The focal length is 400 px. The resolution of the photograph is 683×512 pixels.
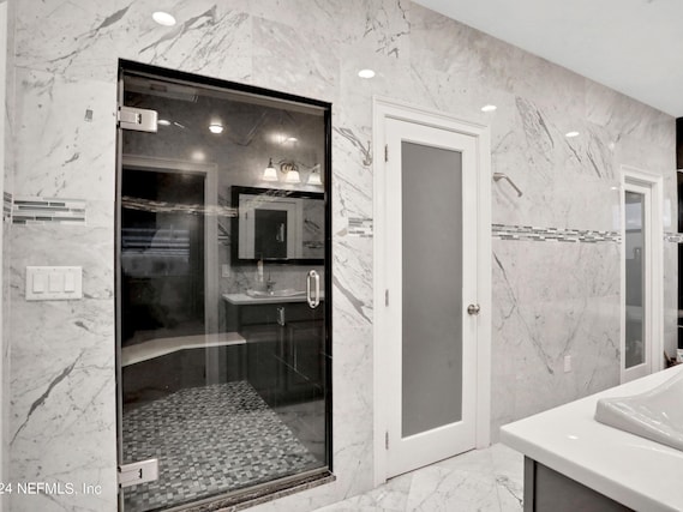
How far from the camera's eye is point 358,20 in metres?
2.13

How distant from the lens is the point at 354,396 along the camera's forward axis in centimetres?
210

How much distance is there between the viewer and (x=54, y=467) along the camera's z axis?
149 centimetres

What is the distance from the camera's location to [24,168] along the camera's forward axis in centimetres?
147

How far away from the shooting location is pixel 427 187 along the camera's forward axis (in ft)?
7.92

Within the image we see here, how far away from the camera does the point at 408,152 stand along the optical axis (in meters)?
2.34

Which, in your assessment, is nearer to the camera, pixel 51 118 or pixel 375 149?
pixel 51 118

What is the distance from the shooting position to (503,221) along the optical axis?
8.91ft

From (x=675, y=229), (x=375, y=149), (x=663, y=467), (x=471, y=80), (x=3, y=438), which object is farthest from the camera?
(x=675, y=229)

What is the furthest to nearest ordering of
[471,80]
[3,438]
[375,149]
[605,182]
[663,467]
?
[605,182] → [471,80] → [375,149] → [3,438] → [663,467]

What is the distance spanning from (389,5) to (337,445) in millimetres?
2390

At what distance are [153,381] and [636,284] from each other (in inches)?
165

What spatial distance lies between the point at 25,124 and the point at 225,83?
77 centimetres

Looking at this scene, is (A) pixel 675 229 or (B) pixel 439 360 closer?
(B) pixel 439 360

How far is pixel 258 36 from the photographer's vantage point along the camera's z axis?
1868 mm

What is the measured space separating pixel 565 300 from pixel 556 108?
148 cm

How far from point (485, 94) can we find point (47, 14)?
2.32m

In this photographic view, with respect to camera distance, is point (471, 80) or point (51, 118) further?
point (471, 80)

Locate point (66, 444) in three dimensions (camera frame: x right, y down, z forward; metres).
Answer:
(-1.01, 0.69, 1.51)

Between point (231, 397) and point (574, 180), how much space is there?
2.96 meters

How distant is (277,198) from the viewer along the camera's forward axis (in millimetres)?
1981

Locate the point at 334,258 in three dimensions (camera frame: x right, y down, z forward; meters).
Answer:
(-0.04, 0.01, 2.06)

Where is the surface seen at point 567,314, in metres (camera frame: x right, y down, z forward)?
(1.76, 0.46, 3.08)
